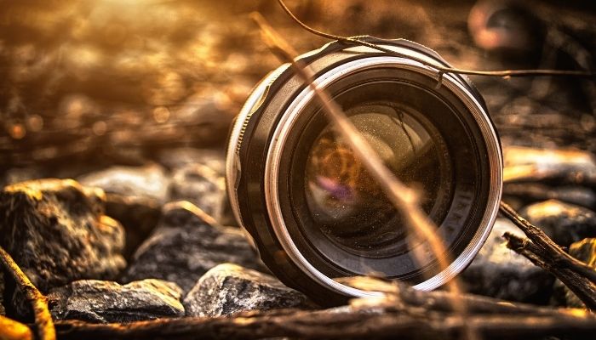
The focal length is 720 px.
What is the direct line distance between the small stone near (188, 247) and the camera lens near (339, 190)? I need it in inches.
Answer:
roughly 2.3 inches
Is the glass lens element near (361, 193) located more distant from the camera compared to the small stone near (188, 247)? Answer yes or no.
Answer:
no
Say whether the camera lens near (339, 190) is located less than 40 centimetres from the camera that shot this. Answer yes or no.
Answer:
yes
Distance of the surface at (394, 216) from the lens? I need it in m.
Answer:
roughly 0.171 metres
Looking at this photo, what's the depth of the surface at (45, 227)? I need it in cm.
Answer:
roughly 18.7 centimetres
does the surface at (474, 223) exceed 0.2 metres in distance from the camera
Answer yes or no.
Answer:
no
